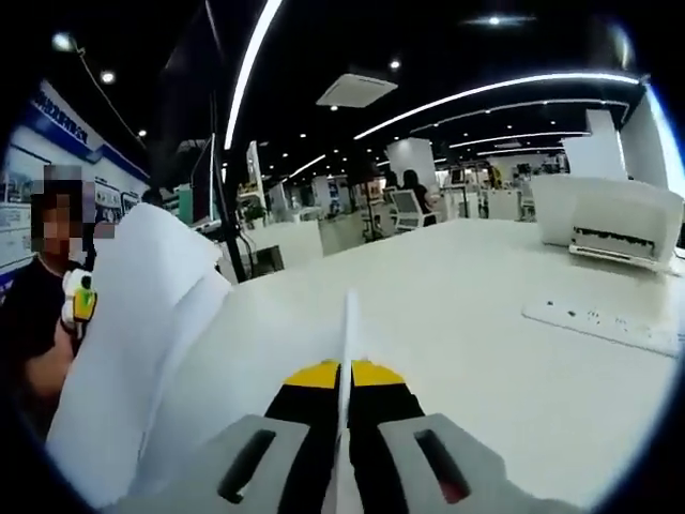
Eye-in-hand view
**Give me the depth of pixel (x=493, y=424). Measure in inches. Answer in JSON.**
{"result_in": 3.3}

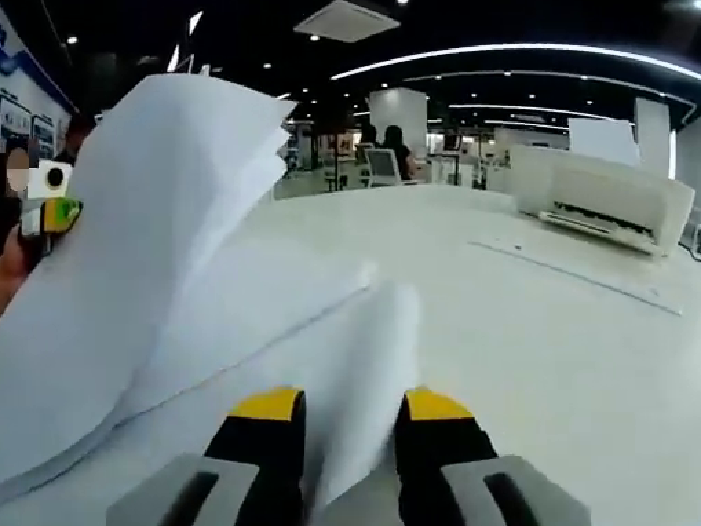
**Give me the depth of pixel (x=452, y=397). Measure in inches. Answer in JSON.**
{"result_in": 4.8}

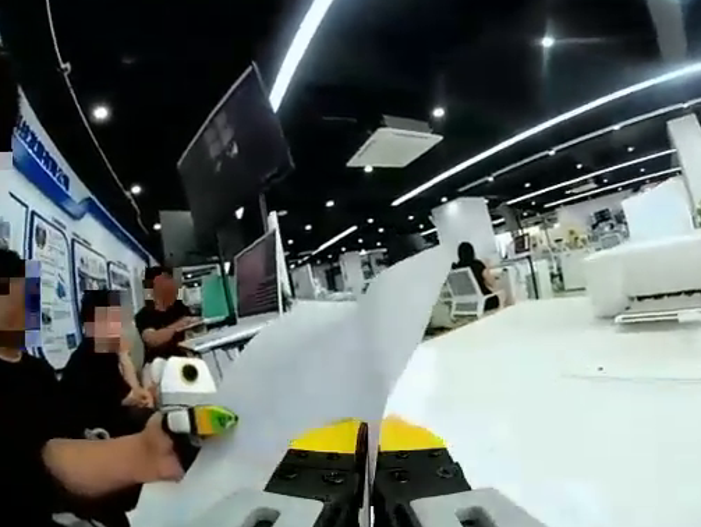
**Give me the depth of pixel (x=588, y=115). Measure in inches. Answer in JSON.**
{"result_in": 117.1}

